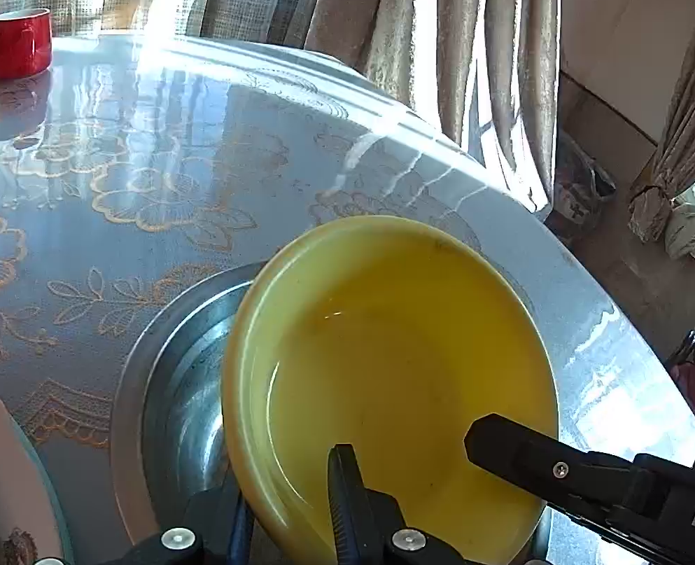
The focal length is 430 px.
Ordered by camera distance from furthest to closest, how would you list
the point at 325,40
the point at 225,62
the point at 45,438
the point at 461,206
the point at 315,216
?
the point at 325,40, the point at 225,62, the point at 461,206, the point at 315,216, the point at 45,438

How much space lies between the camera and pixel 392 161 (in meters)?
0.477

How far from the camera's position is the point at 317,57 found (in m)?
0.797

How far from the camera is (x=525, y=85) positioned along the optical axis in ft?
3.933

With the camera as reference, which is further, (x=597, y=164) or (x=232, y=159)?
(x=597, y=164)

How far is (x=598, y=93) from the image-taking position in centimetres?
179.7

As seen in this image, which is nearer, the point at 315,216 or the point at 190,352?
the point at 190,352

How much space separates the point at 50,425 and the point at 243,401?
0.113 m

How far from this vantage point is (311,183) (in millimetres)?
370

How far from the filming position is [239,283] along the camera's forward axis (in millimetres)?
170

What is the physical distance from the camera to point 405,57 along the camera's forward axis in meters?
0.892

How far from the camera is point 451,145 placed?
63.2 centimetres

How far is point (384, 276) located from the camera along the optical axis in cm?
14.9

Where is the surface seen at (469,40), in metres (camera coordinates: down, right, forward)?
(-0.585, 0.309, 0.887)

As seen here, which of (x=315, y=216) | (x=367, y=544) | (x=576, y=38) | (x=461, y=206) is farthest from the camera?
(x=576, y=38)

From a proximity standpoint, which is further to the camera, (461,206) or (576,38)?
(576,38)

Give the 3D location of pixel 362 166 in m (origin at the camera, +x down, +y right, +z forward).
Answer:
(-0.121, 0.018, 0.438)

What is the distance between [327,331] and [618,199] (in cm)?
213.1

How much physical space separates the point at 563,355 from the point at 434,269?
249 mm

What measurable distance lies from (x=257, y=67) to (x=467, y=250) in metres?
0.593

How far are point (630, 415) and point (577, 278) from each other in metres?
0.192

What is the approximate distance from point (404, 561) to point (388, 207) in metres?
0.345

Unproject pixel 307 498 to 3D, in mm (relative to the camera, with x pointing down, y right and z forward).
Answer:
(63, -11, 115)
